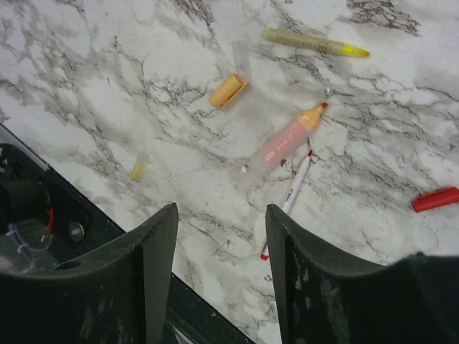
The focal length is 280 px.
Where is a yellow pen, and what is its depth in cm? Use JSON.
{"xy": [275, 35], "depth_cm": 28.6}
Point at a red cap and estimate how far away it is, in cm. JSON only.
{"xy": [445, 196], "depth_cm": 25.5}
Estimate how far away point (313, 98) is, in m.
0.290
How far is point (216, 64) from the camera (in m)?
0.320
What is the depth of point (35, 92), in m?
0.420
